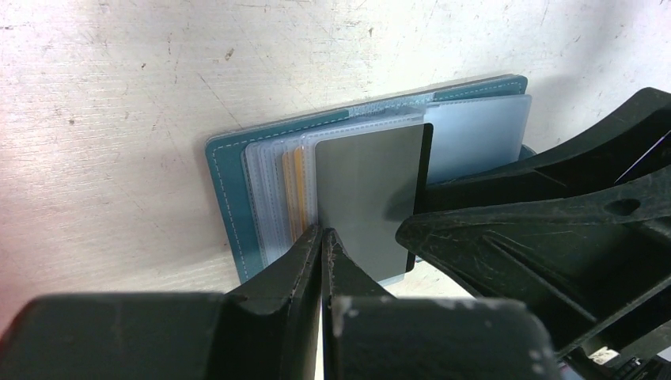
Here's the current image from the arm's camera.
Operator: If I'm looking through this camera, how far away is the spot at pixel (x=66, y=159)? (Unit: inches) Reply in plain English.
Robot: The z-distance from the camera to the spot at pixel (x=66, y=159) is 4.2 inches.
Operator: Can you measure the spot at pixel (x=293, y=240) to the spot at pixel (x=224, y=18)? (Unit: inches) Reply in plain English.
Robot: Going straight from the spot at pixel (x=293, y=240) to the spot at pixel (x=224, y=18) covers 3.6 inches.
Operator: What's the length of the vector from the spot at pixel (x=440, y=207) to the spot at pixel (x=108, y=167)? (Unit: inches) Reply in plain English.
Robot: The Euclidean distance from the spot at pixel (x=440, y=207) to the spot at pixel (x=108, y=167) measures 5.6 inches.
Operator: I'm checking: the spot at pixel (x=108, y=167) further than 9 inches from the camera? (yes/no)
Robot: No.
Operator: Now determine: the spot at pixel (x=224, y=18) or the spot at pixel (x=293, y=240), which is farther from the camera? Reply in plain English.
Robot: Of the spot at pixel (x=224, y=18) and the spot at pixel (x=293, y=240), the camera is farther from the spot at pixel (x=293, y=240).
